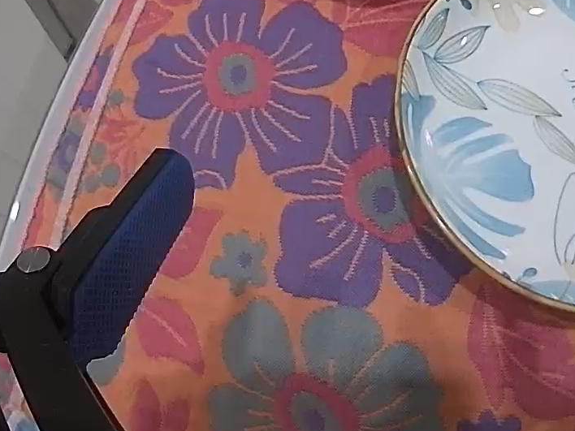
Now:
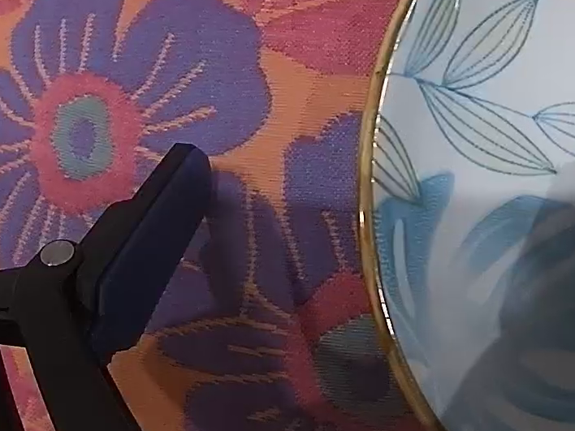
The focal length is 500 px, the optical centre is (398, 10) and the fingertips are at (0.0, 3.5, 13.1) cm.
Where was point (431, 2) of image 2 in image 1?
[431, 21]
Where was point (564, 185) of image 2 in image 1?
[491, 116]
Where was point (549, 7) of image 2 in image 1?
[492, 33]
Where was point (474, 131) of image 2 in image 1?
[447, 83]
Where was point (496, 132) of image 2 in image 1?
[458, 86]
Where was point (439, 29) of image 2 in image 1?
[434, 33]
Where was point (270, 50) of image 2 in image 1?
[347, 42]
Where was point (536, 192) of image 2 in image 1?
[476, 116]
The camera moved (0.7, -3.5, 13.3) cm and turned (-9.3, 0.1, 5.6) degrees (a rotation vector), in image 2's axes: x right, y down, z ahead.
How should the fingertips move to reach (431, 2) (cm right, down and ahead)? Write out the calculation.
In image 1: (431, 21)
Lens distortion: small
Without the rotation = (431, 21) rotated by (9.3, -0.1, -5.6) degrees = (427, -64)
Shift in y = -64 - 2 = -66 px
Pixels from centre = -64 - 10 = -74 px
Depth = (focal length * move down - pixels from centre * move ahead) / shift = (500 * (-3.5) - (-74) * 13.3) / (-66) = (-1750 - (-984.2)) / (-66) = -765.8 / (-66) = 11.6 cm
Right of the camera = (x - centre x) * depth / focal length = (431 - 398) * 11.6 / 500 = 0.8 cm
Down from the camera = (y - centre y) * depth / focal length = (2 - 10) * 11.6 / 500 = -0.2 cm
From the fingertips = (right, down, depth) - fingertips = (0.8, -0.2, 11.6) - (0.0, 3.5, 13.1) = (0.8, -3.7, -1.5) cm
Would the fingertips close on that exact spot? no
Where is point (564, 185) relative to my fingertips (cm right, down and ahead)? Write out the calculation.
In image 1: (491, 116)
Lens distortion: significant, but it mostly cancels in the depth
Without the rotation = (491, 116) rotated by (9.3, -0.1, -5.6) degrees = (494, 24)
Shift in y = 24 - 185 = -161 px
Pixels from centre = 24 - 10 = 14 px
Depth = (focal length * move down - pixels from centre * move ahead) / shift = (500 * (-3.5) - 14 * 13.3) / (-161) = (-1750 - 186.2) / (-161) = -1936.2 / (-161) = 12.0 cm
Right of the camera: about 4.3 cm
Down from the camera: about 4.6 cm
From the fingertips = (right, down, depth) - fingertips = (4.3, 4.6, 12.0) - (0.0, 3.5, 13.1) = (4.3, 1.1, -1.1) cm
Would the fingertips close on that exact spot? maybe
